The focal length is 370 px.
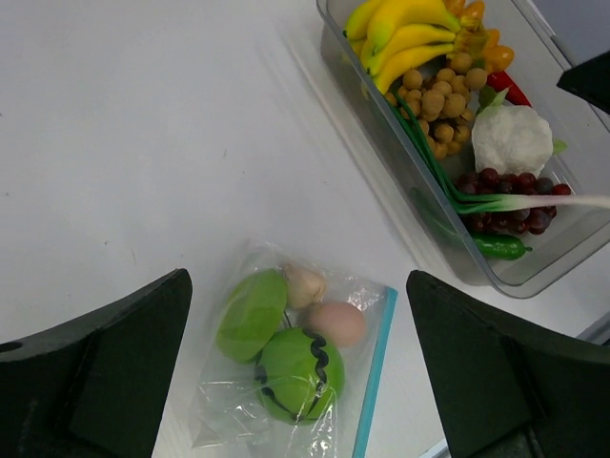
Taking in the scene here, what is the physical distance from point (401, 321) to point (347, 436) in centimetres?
13.5

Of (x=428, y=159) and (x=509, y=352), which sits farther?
(x=428, y=159)

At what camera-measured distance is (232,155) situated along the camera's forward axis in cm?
43.4

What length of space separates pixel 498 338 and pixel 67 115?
46.7 centimetres

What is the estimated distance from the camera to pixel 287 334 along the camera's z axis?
0.36m

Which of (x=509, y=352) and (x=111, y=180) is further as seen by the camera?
(x=111, y=180)

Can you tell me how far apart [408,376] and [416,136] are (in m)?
0.27

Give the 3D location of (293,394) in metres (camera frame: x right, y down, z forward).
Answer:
(-0.012, 0.144, 0.329)

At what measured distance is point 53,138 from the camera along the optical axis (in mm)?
392

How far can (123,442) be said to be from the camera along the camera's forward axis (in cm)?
9.4

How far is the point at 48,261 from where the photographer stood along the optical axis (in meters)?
0.36

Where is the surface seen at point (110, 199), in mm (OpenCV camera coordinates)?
(-206, -34, 387)

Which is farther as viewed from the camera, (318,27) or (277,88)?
(318,27)

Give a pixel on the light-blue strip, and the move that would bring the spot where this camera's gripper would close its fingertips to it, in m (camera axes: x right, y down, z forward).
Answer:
[374, 373], offset (0.075, 0.133, 0.250)

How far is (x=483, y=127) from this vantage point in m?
0.45

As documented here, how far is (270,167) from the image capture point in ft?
1.45

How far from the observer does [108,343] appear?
0.282ft

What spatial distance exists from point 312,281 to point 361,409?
0.14m
